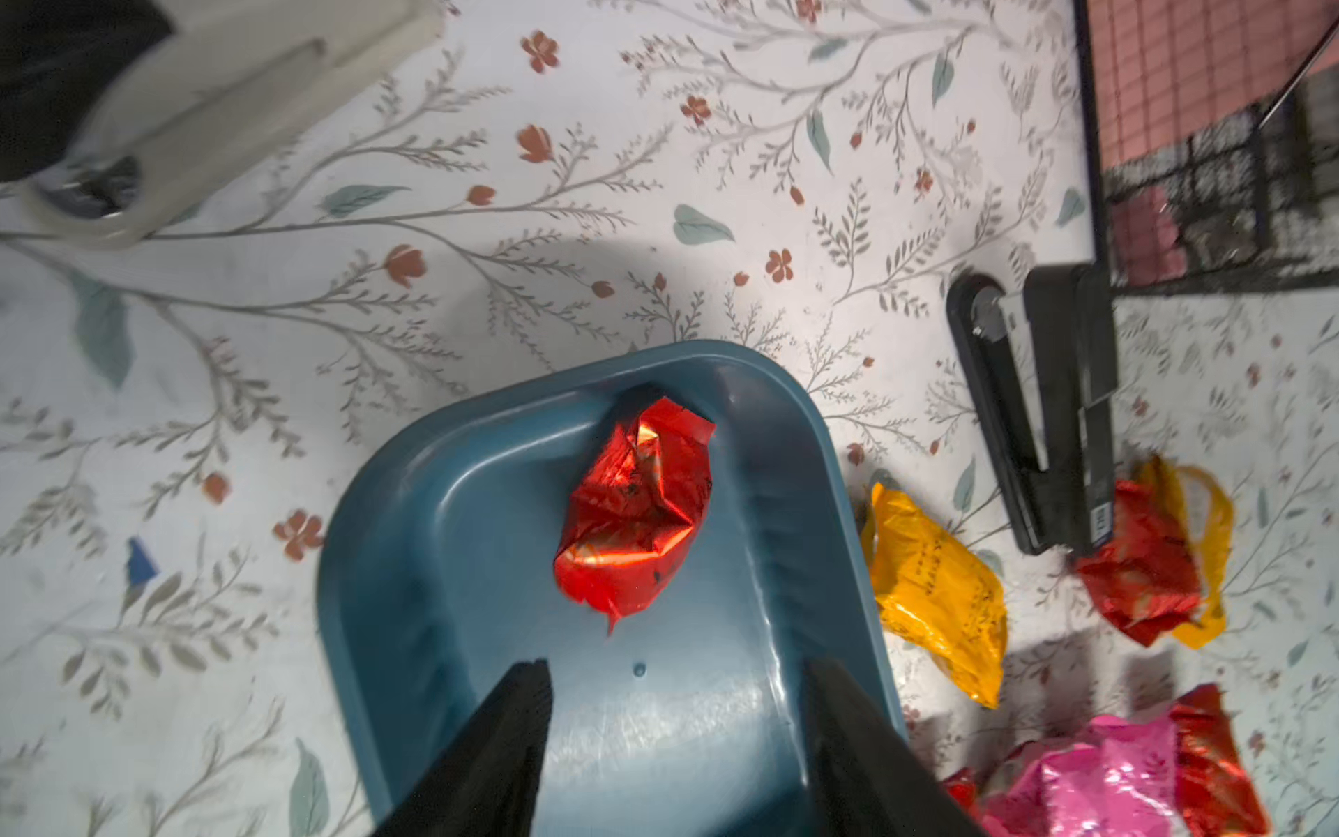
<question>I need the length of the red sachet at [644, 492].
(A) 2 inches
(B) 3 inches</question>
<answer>(B)</answer>
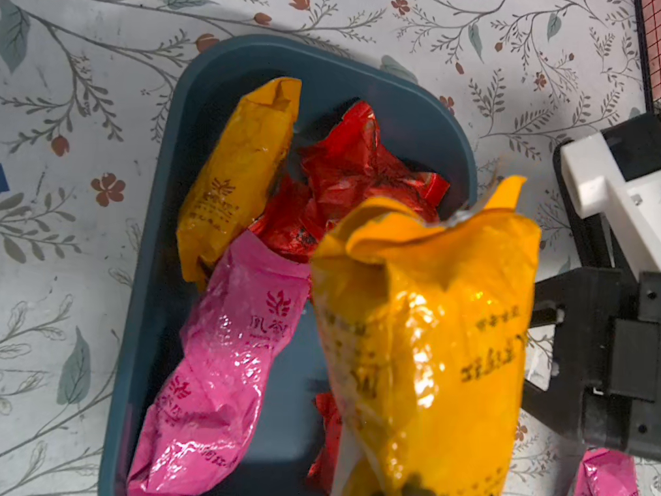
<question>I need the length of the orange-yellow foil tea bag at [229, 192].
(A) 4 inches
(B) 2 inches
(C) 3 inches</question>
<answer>(A)</answer>
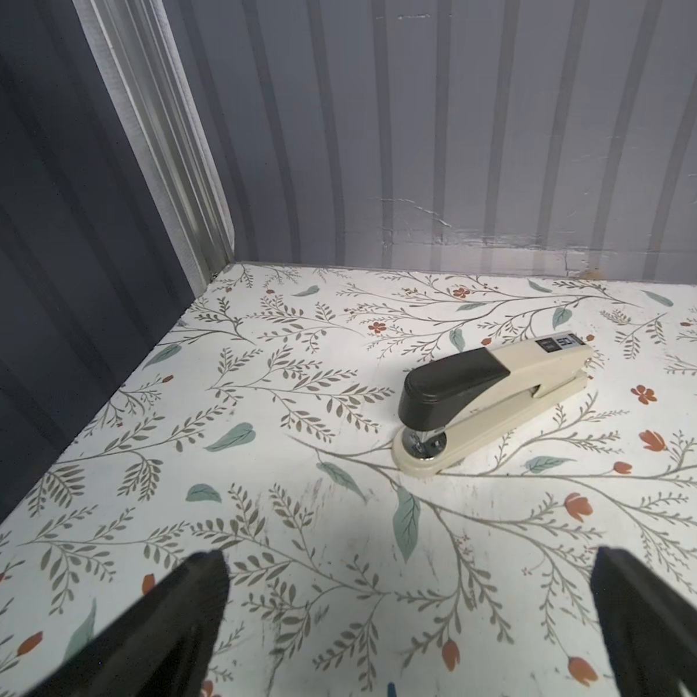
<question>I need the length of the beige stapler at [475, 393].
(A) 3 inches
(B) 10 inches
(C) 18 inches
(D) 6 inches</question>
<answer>(D)</answer>
